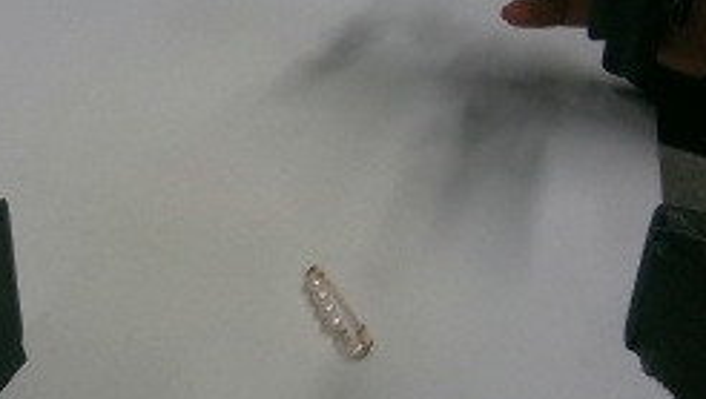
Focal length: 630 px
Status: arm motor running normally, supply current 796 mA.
<question>Depth check: which is nearer the camera, the pin near (337, 314) or the surface at (472, 219)? Answer in a sentence.</question>
<answer>Of the pin near (337, 314) and the surface at (472, 219), the shallower in depth is the pin near (337, 314).</answer>
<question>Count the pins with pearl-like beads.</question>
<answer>There is one pin with pearl-like beads.</answer>
<question>In this picture, how far from the camera is the surface at (233, 4)? Answer in a sentence.</question>
<answer>The distance between the lens and the surface at (233, 4) is 35.4cm.</answer>
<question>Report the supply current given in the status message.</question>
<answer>The supply current is 796 mA.</answer>
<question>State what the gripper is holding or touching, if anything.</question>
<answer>The gripper doesn't appear to be holding or touching any object.</answer>
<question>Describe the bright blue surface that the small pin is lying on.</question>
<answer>The surface isn't bright blue; it is a plain pale grey or white.</answer>
<question>Distance from the surface at (61, 239) to the pin near (337, 314)? Answer in a sentence.</question>
<answer>In the real scene, the pin near (337, 314) and the surface at (61, 239) are separated by 9.8cm, point to point.</answer>
